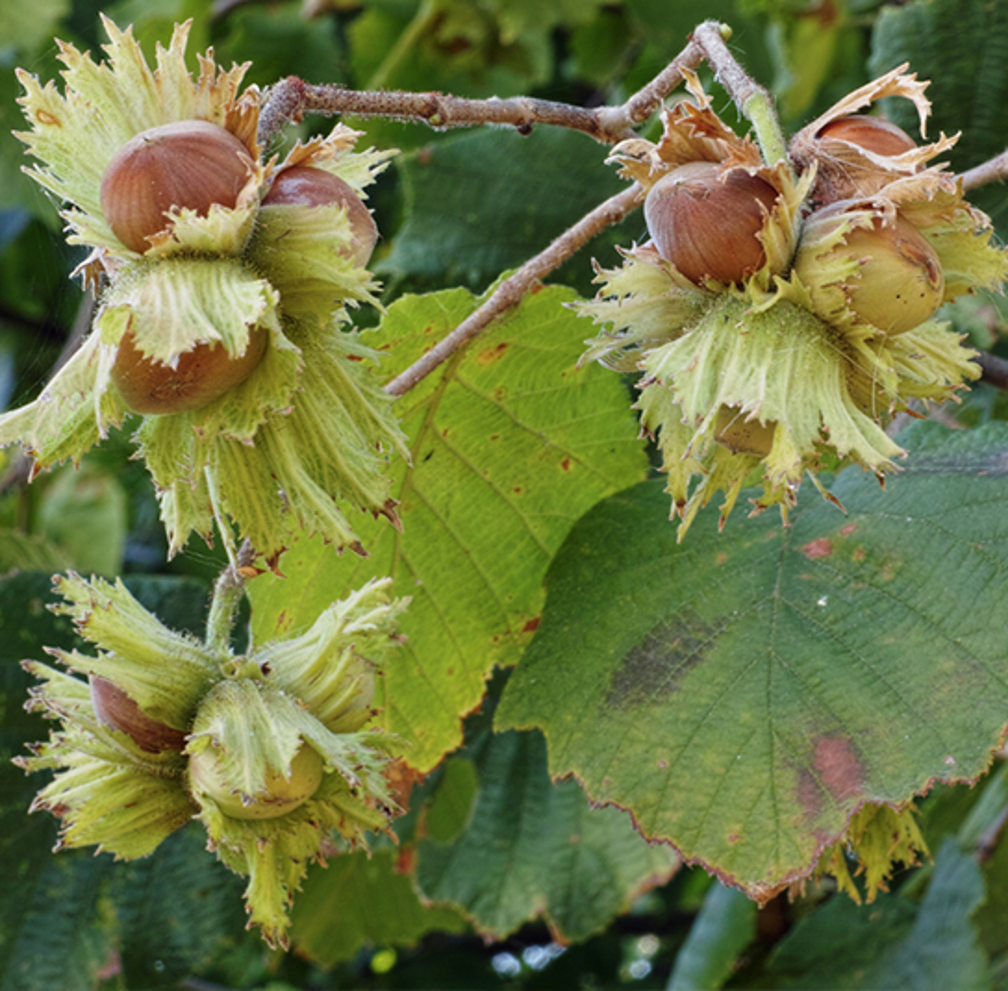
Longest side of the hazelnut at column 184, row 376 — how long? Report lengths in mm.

17

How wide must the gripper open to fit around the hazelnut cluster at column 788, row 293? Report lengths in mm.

49

